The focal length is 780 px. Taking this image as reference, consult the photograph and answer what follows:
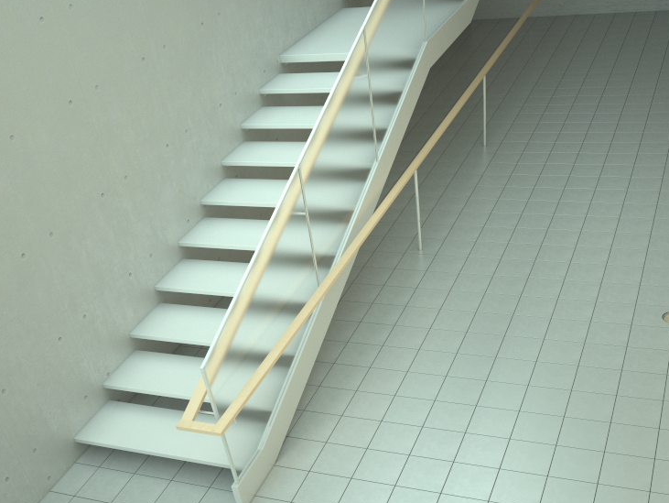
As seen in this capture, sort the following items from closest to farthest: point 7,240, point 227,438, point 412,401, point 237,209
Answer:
point 227,438, point 7,240, point 412,401, point 237,209

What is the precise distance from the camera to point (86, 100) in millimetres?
6049

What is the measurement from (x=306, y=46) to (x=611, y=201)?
354cm

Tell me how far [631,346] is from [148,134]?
4.19m

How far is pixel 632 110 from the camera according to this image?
10.6m

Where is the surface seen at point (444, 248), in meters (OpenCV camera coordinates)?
(1.09, -0.01, 8.05)

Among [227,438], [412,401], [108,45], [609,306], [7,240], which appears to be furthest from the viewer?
[609,306]

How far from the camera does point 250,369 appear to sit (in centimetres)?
513

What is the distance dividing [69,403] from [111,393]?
19.2 inches

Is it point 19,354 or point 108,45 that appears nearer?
point 19,354

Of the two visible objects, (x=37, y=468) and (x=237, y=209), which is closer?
(x=37, y=468)

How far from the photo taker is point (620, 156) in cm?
944

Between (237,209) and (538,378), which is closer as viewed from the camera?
(538,378)

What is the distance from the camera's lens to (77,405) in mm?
5844

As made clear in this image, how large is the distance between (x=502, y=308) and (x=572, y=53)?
7306 millimetres

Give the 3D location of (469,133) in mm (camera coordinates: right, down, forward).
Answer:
(1733, -1430, 10728)

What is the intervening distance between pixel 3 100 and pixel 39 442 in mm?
2233

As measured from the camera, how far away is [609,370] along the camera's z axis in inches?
233

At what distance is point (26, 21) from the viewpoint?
218 inches

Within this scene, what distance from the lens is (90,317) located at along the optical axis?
6.01 meters

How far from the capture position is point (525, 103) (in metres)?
11.4

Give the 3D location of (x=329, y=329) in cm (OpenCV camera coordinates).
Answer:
(-5, 68, 700)

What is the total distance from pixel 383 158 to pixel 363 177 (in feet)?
1.48
